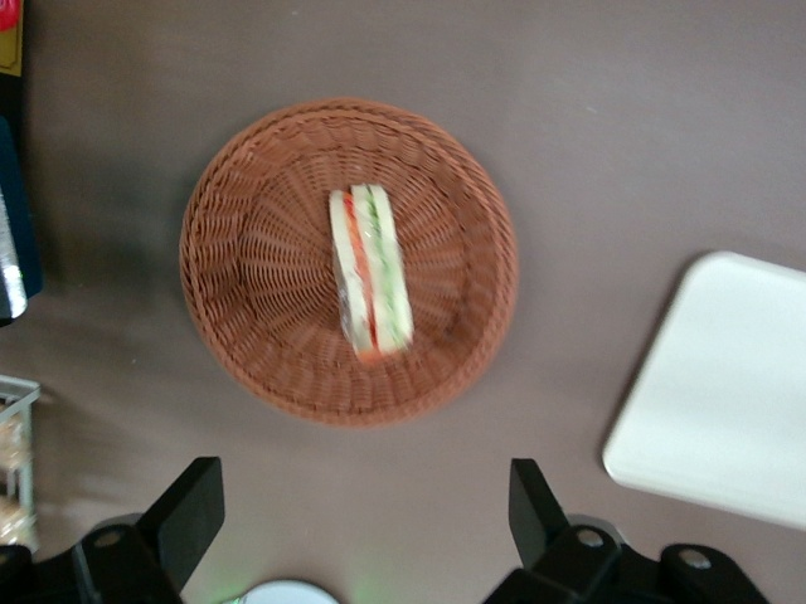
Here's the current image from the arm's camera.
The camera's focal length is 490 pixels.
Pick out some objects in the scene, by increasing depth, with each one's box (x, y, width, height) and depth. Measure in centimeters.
1. wrapped sandwich: [330, 185, 83, 177]; 37.3 cm
2. brown wicker basket: [180, 98, 338, 327]; 47.9 cm
3. white tray: [603, 252, 203, 276]; 51.4 cm
4. white wire rack: [0, 375, 40, 175]; 51.6 cm

